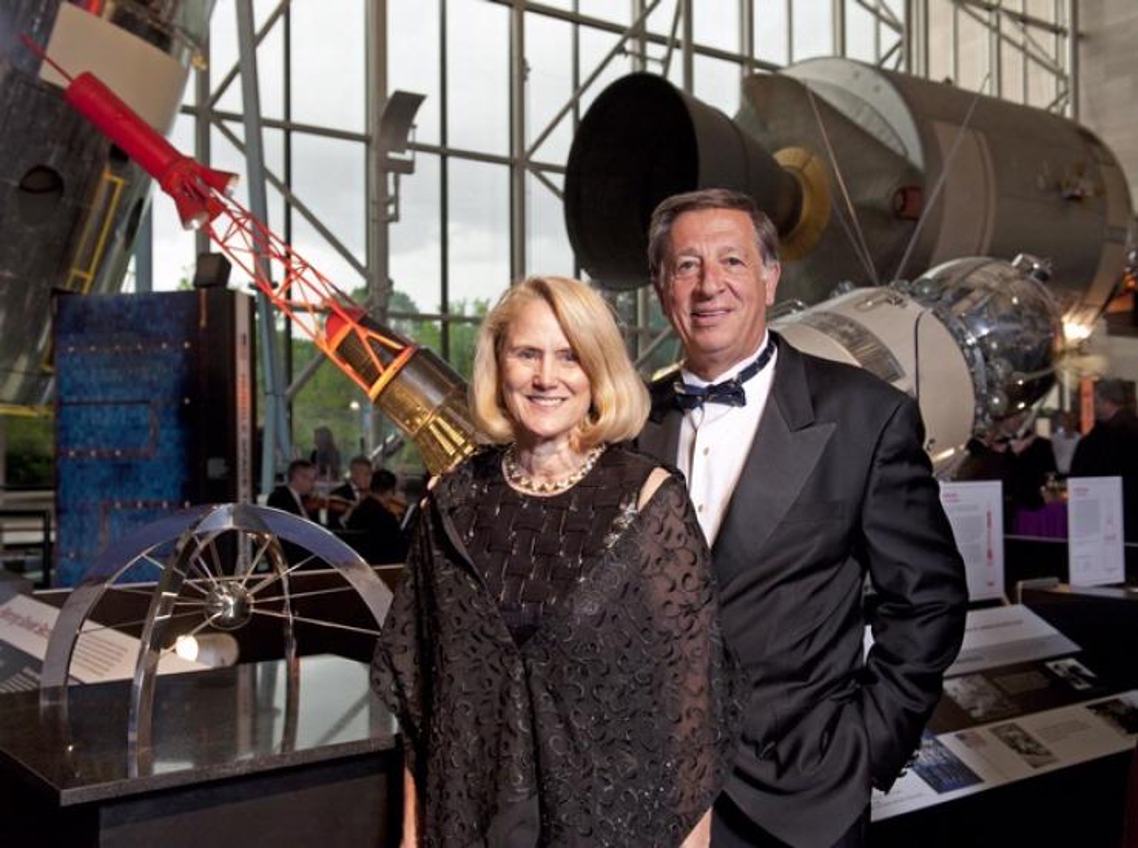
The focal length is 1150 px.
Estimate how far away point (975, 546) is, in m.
3.68
